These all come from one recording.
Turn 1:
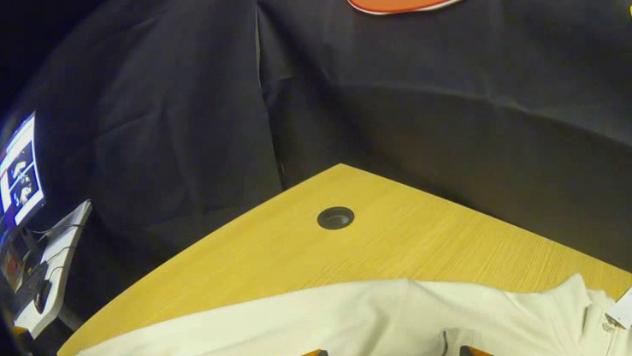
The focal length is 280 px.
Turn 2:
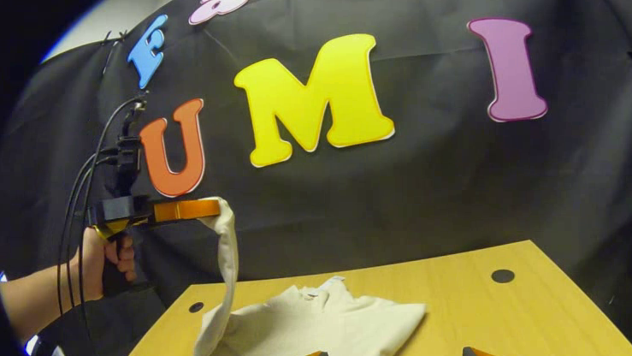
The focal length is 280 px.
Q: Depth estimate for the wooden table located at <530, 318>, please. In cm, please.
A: 31
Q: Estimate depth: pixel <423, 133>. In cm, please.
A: 59
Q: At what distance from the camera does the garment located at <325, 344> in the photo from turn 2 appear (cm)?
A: 41
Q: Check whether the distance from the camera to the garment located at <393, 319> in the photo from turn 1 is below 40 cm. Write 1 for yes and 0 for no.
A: 1
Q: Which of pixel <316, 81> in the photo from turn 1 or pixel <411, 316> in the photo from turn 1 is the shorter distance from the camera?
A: pixel <411, 316> in the photo from turn 1
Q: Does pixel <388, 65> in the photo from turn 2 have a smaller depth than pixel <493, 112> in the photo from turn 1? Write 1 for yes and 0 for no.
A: 0
